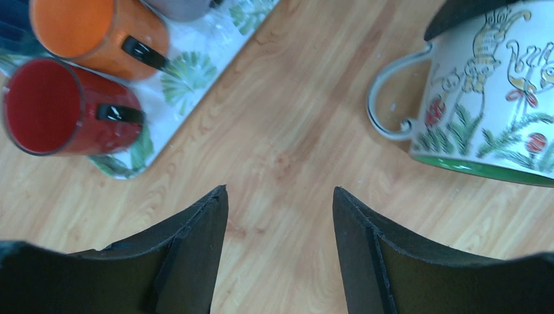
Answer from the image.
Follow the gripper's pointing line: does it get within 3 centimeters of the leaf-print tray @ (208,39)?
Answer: No
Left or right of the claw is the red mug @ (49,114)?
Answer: Left for the red mug @ (49,114).
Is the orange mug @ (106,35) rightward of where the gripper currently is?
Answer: No
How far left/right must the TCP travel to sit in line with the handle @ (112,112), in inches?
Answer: Around 5.9 inches to the left.
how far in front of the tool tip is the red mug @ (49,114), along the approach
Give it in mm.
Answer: 134 millimeters from the fingertips.
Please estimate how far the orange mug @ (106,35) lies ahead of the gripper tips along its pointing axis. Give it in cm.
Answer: Approximately 14.9 centimeters.
